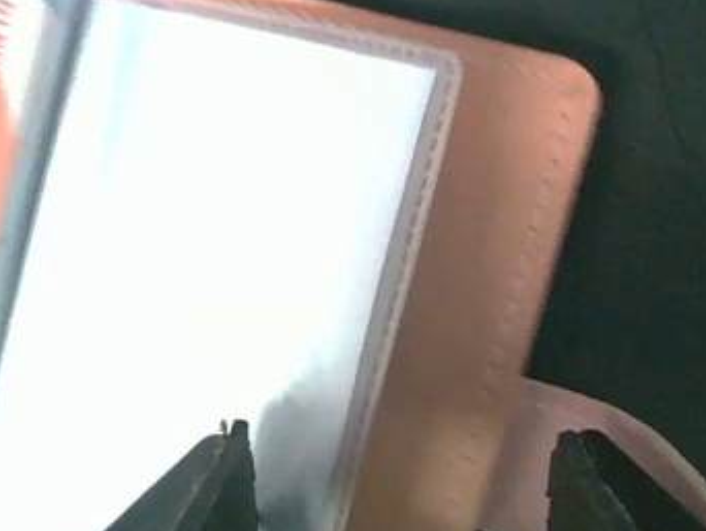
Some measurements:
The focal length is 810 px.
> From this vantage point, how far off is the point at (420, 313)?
10.9 cm.
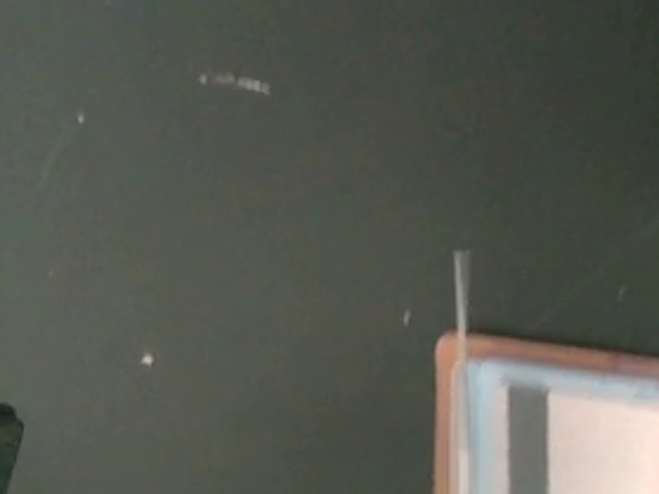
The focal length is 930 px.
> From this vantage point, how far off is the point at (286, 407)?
33.8 cm.
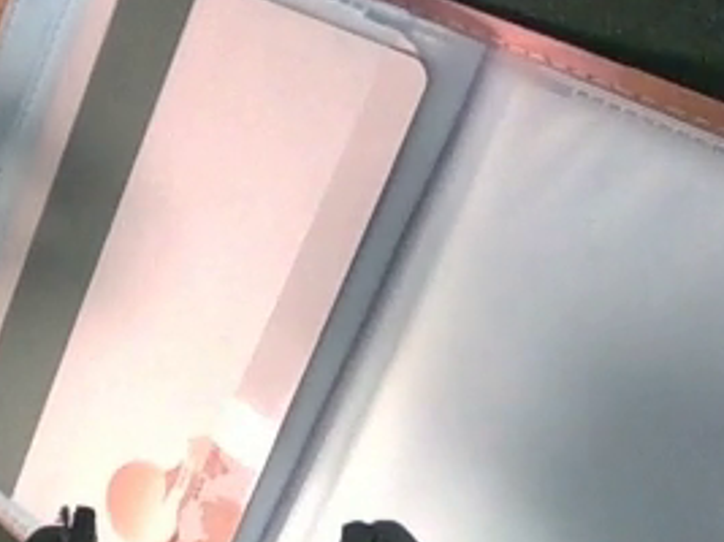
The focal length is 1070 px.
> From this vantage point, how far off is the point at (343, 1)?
14.0 cm.
